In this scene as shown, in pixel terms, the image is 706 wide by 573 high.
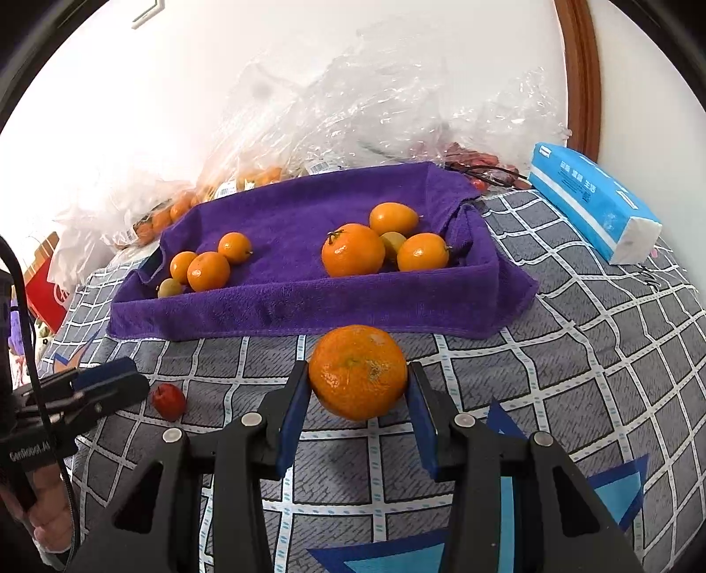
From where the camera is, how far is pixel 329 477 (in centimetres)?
10.8

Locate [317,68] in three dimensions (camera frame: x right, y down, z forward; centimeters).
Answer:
(-6.6, -37.0, 31.3)

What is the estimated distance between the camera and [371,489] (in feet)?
0.33

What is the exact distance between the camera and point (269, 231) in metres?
0.28

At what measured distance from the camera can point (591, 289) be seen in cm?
14.5

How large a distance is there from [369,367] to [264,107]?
1.335 feet

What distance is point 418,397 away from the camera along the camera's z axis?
92mm

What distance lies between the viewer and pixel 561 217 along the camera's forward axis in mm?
204

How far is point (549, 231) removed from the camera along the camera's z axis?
0.20m

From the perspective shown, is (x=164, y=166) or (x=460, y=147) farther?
(x=164, y=166)

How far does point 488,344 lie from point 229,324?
0.17 meters

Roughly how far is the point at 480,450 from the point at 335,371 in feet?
0.20

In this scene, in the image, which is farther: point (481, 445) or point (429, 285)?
point (429, 285)

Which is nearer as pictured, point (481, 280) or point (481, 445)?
point (481, 445)

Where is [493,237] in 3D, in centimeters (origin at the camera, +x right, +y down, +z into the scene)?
(12.1, -5.6, 21.9)

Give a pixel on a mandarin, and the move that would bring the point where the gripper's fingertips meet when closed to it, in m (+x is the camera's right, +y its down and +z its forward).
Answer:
(358,373), offset (-0.001, -0.009, -0.029)

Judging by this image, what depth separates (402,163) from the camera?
0.31 metres

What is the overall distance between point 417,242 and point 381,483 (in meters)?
0.14

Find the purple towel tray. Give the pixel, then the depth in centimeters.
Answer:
(309, 309), 16.0 centimeters
